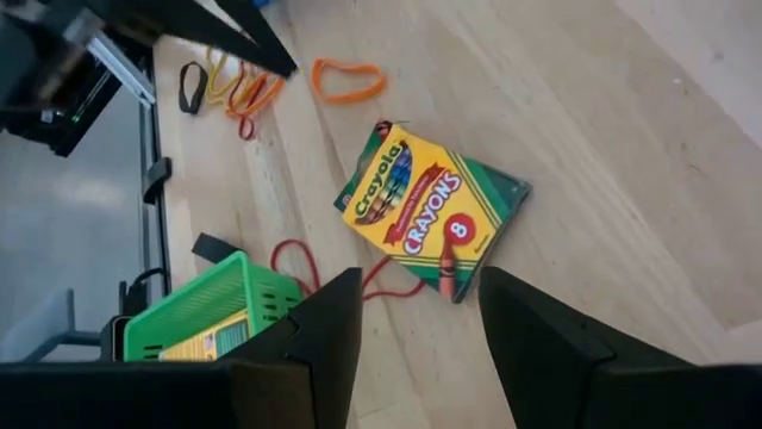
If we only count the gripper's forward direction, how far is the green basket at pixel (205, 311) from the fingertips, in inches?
Roughly 5.7in

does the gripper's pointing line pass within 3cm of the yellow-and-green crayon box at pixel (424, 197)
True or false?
True

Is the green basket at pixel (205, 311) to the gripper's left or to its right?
Left

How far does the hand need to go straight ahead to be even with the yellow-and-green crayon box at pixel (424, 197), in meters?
Roughly 0.114m

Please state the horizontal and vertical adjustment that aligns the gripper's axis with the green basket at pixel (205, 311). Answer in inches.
5.6in left, then 4.4in down

